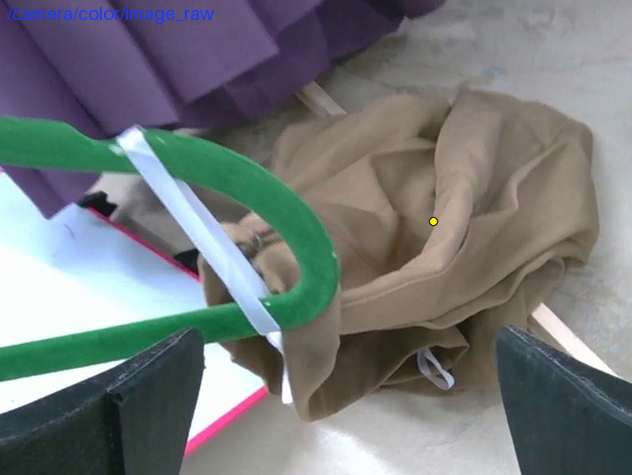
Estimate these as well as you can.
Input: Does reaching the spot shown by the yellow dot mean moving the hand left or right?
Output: right
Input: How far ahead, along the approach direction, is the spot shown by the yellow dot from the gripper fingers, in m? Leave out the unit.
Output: 0.135
